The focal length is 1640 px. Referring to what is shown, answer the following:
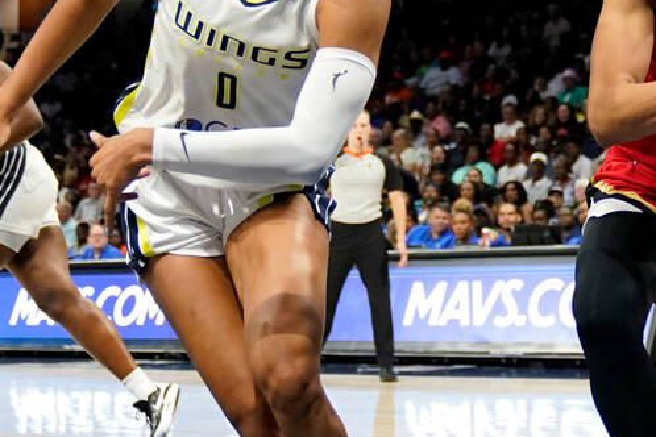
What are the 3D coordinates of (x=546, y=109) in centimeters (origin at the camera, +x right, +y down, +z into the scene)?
(250, -125, 1874)

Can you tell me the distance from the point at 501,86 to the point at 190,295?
59.1 feet

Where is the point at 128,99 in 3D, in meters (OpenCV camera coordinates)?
(-0.50, -0.30, 4.12)

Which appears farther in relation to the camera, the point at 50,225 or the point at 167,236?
the point at 50,225

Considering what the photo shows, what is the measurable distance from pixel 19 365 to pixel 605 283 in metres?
13.3

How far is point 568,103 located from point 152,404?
42.6 ft

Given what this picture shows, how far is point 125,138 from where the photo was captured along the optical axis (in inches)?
132

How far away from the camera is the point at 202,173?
3.43 metres

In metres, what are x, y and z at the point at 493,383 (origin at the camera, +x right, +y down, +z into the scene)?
(1.25, 1.25, 12.35)

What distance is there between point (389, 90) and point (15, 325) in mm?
8198

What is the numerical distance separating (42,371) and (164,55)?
11538mm

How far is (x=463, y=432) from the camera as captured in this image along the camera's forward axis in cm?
871

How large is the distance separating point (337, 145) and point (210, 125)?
50 cm

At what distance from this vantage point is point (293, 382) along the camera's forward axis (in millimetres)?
3541

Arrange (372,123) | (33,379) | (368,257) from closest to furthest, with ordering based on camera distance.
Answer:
(368,257), (33,379), (372,123)

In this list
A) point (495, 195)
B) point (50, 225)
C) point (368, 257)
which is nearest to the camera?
point (50, 225)

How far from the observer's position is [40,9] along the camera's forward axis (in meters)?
34.7

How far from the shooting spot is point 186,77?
3929 millimetres

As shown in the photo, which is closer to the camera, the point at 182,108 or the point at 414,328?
the point at 182,108

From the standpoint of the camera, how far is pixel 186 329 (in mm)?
3926

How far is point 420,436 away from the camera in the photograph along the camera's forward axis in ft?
27.9

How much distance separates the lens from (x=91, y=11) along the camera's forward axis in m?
3.88

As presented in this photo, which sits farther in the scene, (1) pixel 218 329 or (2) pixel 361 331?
(2) pixel 361 331
